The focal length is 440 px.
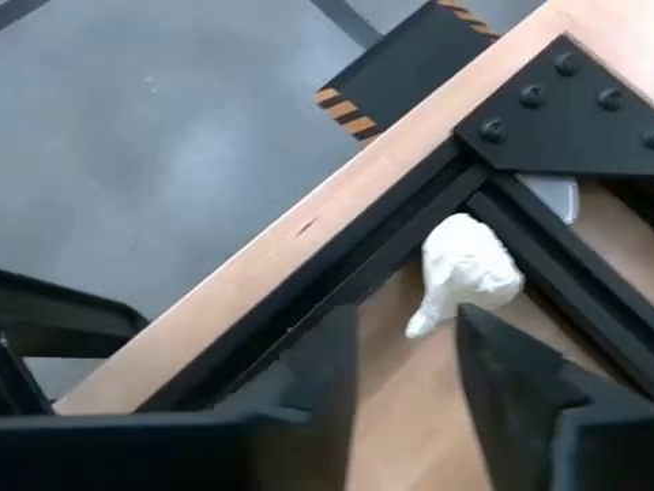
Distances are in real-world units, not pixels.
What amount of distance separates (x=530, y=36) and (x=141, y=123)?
1.172 meters

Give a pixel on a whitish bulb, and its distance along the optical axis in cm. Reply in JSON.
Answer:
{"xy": [468, 273], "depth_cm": 13.2}

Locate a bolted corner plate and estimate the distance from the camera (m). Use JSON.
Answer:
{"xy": [571, 130], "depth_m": 0.143}

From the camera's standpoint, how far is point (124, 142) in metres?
1.169

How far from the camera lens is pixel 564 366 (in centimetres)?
6.8

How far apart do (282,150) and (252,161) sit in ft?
0.258

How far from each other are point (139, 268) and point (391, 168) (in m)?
1.015

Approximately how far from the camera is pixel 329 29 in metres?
1.233

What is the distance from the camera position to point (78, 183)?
1.144 meters

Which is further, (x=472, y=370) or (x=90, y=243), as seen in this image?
(x=90, y=243)

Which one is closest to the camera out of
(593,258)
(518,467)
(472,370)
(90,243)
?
(518,467)

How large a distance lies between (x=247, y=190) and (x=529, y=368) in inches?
42.17

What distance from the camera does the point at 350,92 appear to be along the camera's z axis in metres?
1.100

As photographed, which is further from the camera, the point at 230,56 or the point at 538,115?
the point at 230,56

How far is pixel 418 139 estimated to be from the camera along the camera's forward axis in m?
0.166

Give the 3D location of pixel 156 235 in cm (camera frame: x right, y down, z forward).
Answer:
(-39.7, -2.4, 108.9)

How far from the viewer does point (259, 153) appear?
113.1 centimetres

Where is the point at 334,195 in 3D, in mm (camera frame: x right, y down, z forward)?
(3, -18, 161)

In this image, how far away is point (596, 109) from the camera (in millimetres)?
145
